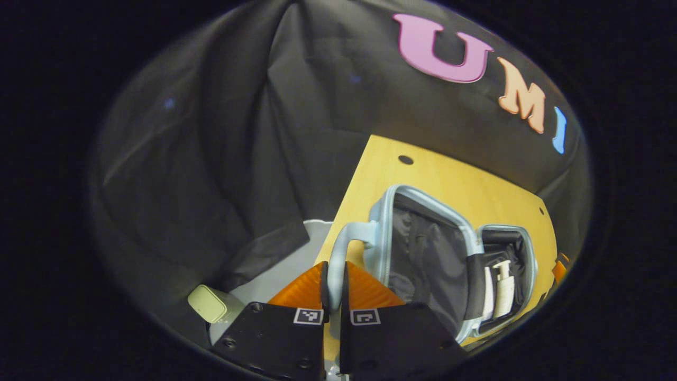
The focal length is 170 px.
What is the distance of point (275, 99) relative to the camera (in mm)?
481

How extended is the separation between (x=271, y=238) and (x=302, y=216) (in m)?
0.260

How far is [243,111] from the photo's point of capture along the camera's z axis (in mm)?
405

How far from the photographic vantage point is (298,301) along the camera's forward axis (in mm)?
75

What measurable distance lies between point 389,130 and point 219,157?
0.584 metres

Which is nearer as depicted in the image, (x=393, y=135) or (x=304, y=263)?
(x=393, y=135)

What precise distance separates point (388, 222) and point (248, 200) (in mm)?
586

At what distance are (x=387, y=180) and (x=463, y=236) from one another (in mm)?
256

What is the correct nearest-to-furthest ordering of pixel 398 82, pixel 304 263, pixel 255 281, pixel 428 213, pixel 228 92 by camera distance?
pixel 428 213 < pixel 228 92 < pixel 398 82 < pixel 255 281 < pixel 304 263

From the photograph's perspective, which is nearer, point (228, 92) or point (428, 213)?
point (428, 213)

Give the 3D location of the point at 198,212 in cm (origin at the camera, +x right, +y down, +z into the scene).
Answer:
(-42.6, 6.4, 38.1)

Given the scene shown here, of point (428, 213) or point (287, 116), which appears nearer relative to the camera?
point (428, 213)

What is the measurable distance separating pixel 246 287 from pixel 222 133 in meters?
0.807

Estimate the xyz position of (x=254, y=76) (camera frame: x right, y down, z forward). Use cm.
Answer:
(-25.9, -41.0, 34.9)

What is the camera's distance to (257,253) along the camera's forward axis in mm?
743

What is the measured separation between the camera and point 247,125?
0.448 metres

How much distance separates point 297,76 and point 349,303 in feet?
2.090

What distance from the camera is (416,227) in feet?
0.838

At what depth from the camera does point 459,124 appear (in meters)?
0.428

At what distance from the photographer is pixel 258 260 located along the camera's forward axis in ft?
2.439

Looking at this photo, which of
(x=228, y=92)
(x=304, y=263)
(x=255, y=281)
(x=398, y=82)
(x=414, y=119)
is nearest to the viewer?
(x=228, y=92)

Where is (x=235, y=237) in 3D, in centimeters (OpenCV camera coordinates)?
(-42.8, 20.8, 59.2)

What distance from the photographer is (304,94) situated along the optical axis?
1.597 ft
